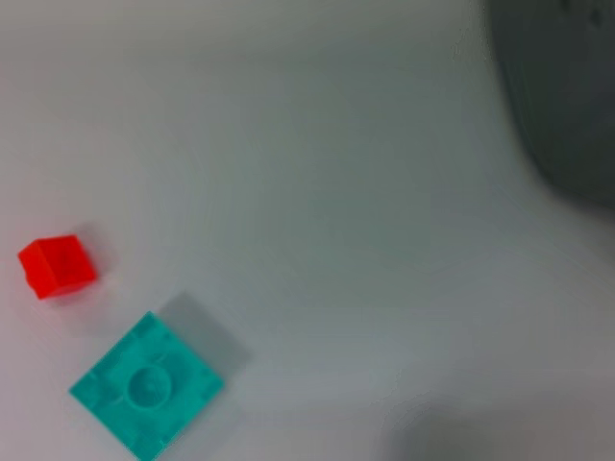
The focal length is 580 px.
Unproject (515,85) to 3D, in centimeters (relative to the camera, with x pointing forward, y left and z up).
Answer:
(20.8, -7.2, 5.2)

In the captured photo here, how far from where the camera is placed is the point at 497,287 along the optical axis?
0.673 ft

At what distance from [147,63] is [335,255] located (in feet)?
0.30

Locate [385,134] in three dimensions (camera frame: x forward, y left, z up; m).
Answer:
(0.211, -0.026, 0.035)

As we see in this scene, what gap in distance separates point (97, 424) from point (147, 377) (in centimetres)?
2.0

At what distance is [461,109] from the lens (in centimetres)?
21.8

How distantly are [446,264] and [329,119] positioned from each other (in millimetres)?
66

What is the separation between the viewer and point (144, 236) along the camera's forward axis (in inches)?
7.48

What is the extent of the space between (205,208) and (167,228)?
0.01 metres

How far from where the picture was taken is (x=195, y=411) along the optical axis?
0.18 metres

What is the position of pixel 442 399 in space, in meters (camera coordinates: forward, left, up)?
(0.194, -0.043, -0.055)

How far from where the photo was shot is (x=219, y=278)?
0.19m

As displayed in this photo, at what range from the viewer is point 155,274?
0.19 meters

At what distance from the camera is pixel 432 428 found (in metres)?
0.19

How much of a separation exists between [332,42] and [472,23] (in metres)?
0.06

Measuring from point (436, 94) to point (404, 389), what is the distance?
10.7cm

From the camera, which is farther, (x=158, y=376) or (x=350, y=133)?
(x=350, y=133)

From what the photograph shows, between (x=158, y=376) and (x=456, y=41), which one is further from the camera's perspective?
(x=456, y=41)

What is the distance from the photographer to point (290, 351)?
18.9cm

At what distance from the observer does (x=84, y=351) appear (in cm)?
18.0
